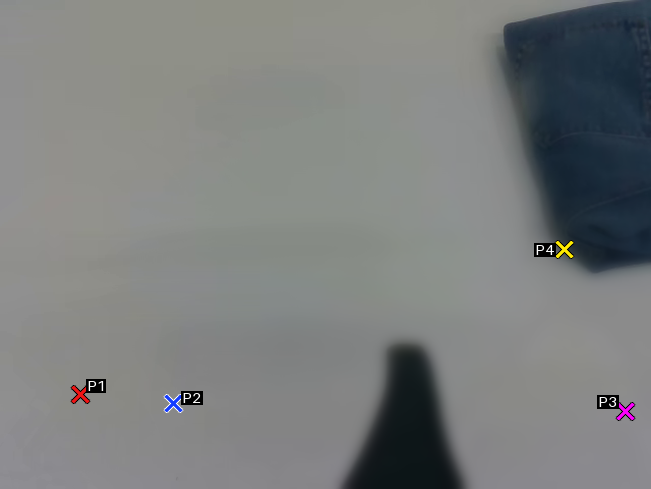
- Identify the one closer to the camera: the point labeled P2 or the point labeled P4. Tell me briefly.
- Should be the point labeled P2.
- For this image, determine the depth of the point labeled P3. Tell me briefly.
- Estimated at 41.7cm.
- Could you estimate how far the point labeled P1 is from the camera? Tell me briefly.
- Its depth is about 41.3cm.
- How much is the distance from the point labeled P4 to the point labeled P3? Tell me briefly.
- roughly 12.4cm
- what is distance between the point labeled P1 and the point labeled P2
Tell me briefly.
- Roughly 6.1cm in a straight line.
